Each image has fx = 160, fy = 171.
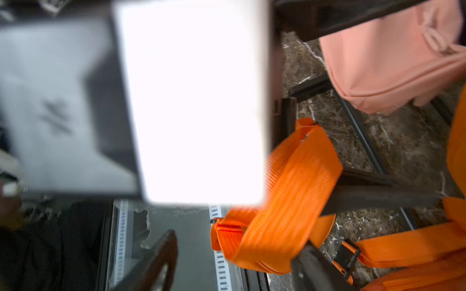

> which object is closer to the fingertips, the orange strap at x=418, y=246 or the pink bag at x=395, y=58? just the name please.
the pink bag
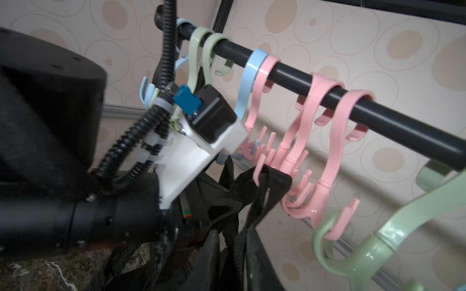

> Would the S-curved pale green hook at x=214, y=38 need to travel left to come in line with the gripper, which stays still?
no
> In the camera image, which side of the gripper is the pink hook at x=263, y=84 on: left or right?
right
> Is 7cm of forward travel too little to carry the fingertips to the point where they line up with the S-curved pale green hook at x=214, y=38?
yes
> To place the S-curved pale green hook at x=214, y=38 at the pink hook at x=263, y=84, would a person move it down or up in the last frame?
down
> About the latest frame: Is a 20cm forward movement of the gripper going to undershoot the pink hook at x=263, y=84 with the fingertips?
no
